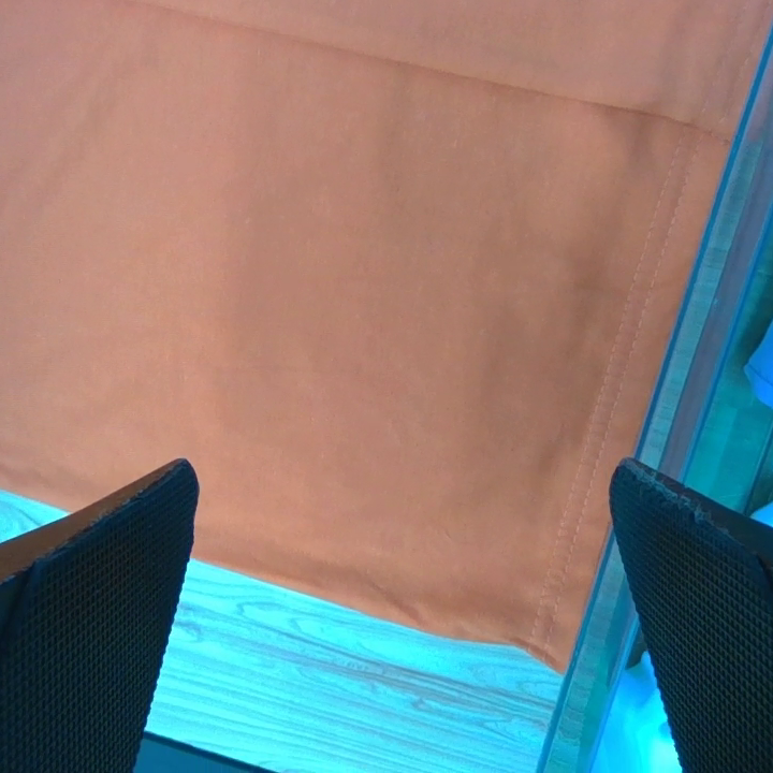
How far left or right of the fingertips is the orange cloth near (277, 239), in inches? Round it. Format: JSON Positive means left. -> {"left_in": 2}
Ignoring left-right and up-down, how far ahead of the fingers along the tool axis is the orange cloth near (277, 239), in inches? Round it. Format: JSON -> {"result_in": 5}
